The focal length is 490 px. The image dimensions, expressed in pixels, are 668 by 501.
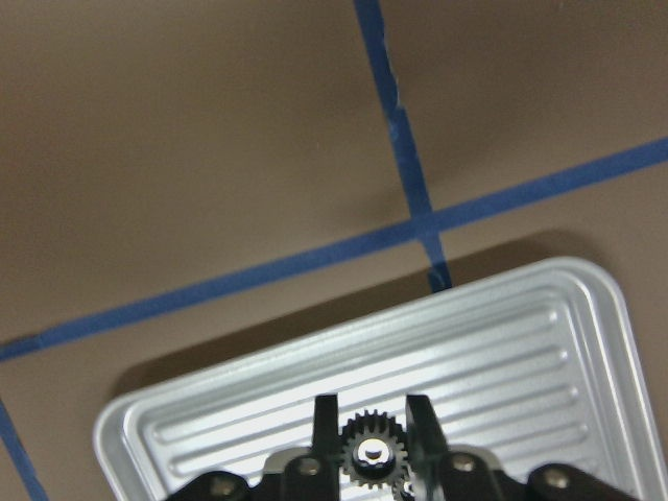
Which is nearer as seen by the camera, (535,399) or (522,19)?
(522,19)

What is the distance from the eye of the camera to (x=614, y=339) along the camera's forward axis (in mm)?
237

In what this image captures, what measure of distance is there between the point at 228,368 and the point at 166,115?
0.13 meters

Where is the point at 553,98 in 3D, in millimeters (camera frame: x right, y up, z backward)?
(99, 70, -222)

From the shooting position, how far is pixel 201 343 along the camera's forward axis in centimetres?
25.6

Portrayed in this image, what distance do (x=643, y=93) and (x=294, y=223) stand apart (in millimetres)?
171

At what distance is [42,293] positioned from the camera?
0.26 meters

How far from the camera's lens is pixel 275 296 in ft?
0.82

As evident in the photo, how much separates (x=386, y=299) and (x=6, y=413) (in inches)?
8.78

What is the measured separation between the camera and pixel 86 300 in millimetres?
256

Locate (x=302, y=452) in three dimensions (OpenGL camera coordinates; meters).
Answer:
(-0.009, -0.052, -0.124)

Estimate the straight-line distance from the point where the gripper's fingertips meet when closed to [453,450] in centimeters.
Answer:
4.8

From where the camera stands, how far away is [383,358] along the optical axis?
0.25 m

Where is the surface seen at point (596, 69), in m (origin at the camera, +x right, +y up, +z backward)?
(0.117, 0.082, -0.218)

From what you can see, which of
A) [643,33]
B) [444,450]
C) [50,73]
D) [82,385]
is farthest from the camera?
[82,385]

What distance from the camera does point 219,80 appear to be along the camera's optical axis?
0.23 meters

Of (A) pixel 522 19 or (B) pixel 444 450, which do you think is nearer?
(B) pixel 444 450

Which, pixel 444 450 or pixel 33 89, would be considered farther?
pixel 33 89

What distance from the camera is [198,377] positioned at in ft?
0.83

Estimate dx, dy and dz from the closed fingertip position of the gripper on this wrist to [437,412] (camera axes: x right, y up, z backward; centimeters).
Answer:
(4.1, -2.7, -9.2)

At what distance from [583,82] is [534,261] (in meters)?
0.08

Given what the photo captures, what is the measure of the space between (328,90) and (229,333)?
132 mm

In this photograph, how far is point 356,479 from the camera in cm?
10.8

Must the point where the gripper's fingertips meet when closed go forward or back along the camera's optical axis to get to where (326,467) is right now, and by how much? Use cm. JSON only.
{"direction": "back", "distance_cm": 4.8}

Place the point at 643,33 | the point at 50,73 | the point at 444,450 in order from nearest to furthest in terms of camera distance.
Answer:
the point at 444,450, the point at 643,33, the point at 50,73

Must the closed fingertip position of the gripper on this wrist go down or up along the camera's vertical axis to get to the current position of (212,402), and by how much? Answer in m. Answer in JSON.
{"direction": "down", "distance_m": 0.023}

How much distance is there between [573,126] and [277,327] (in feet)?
0.57
